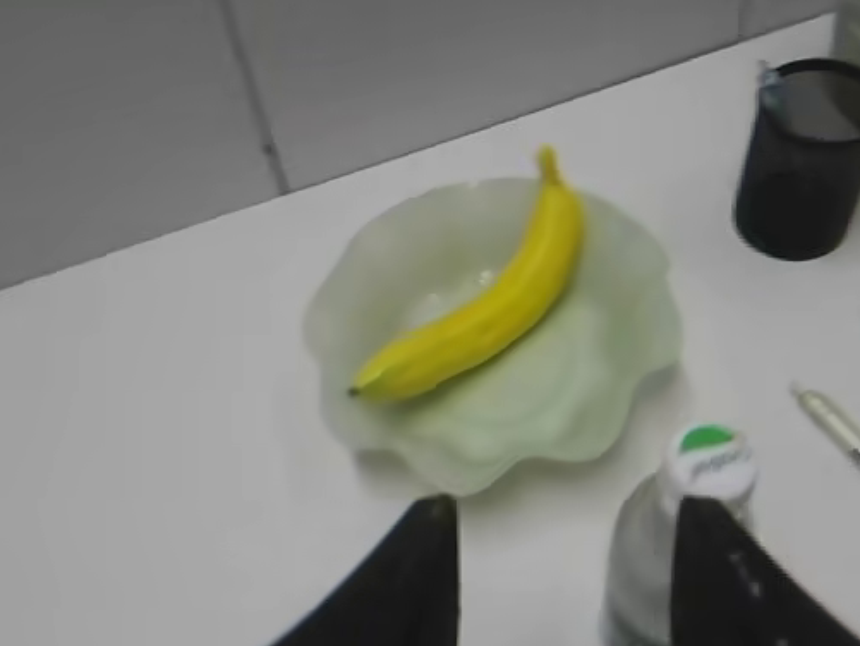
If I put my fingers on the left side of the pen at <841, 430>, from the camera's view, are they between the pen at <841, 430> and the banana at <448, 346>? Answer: Yes
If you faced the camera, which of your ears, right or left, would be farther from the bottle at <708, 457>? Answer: Right
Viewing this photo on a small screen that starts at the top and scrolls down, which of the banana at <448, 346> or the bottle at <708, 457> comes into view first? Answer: The banana
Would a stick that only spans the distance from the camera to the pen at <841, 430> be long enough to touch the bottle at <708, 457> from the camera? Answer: Yes
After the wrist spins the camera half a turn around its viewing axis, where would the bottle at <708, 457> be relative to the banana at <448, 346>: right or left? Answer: Left
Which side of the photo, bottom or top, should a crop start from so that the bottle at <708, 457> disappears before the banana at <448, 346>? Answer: Bottom
